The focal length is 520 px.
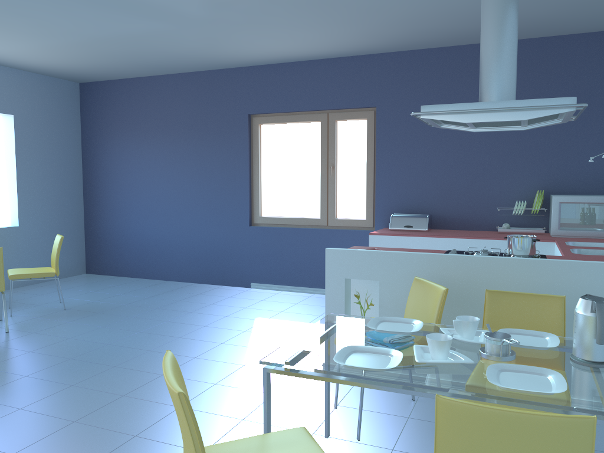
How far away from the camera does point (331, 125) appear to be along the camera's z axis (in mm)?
5534

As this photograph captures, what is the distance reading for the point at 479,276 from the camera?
9.56 feet

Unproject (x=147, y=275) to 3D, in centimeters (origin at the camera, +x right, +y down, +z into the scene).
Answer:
(-195, 62, 659)

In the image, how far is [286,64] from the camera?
563 centimetres

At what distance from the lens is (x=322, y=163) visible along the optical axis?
18.4 feet

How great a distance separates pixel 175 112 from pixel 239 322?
2940 mm

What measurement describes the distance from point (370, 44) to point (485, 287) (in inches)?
113

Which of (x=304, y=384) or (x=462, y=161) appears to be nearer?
(x=304, y=384)

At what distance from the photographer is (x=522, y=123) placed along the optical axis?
3.11 m

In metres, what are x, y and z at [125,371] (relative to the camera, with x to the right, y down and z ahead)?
(-1.13, 0.93, 3.37)

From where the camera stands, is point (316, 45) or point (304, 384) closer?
point (304, 384)

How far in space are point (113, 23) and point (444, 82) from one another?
9.87 feet

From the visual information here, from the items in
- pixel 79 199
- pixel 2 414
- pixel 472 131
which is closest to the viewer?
pixel 2 414

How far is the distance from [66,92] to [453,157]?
4.82m

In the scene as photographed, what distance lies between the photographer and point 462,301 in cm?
296

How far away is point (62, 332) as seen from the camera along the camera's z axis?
423 cm

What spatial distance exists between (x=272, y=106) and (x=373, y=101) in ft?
3.75

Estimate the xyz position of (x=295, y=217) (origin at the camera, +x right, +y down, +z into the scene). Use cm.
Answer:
(-7, -9, 578)

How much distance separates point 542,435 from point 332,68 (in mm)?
4762

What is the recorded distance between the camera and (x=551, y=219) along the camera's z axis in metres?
4.42

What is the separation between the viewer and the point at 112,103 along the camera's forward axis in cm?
660

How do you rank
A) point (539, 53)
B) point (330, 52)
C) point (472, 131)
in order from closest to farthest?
point (472, 131)
point (539, 53)
point (330, 52)

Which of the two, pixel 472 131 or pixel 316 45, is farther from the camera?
pixel 316 45
